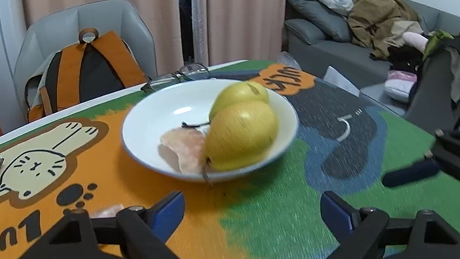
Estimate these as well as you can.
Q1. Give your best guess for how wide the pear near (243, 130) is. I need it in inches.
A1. 2.8 inches

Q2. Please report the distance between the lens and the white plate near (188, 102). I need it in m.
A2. 0.359 metres

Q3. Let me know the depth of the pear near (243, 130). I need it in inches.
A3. 8.8 inches

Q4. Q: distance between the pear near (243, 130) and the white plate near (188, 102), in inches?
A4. 6.4 inches

